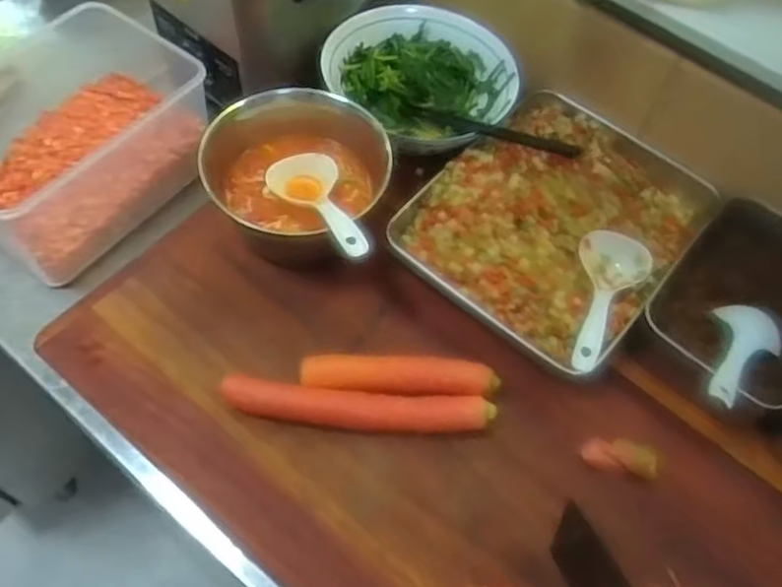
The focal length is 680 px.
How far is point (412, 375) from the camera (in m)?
0.612
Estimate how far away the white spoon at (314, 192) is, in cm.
64.5
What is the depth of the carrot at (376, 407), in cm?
61.0
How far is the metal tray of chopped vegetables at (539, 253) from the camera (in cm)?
72.1
